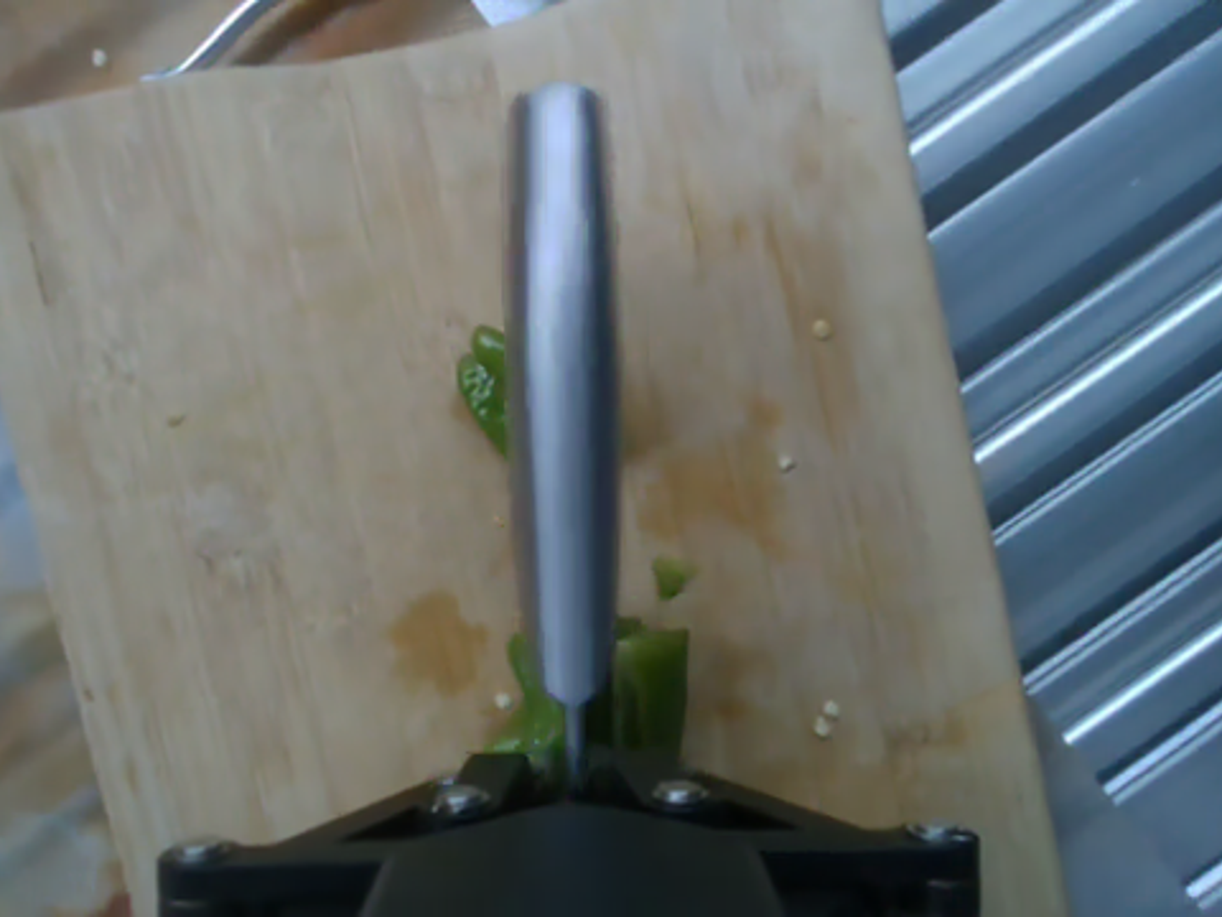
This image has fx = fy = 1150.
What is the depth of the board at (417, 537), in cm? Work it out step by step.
Actual size ≈ 23.3 cm
Endpoints: (58, 614), (962, 422)
Apparent size = √((962 − 58)² + (614 − 422)²) = 924 px
Depth = focal length × actual size / apparent size = 1150 × 23.3 / 924 = 29.0 cm
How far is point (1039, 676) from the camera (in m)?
0.318
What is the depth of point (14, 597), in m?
0.305
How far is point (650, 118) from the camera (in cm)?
28.8
